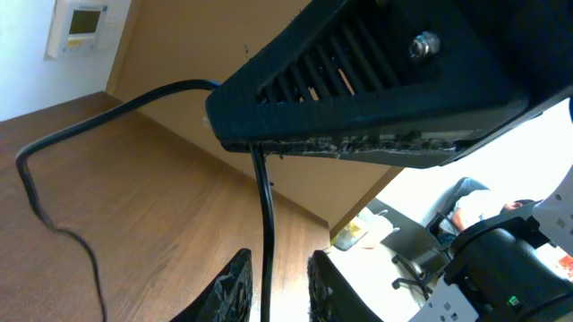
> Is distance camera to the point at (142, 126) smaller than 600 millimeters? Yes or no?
No.
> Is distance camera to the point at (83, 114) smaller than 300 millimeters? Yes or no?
No.
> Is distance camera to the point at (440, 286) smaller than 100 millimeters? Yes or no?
No.
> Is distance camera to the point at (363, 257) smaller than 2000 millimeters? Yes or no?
No.
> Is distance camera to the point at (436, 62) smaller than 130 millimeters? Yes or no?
Yes.
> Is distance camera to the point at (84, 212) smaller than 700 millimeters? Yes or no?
Yes.
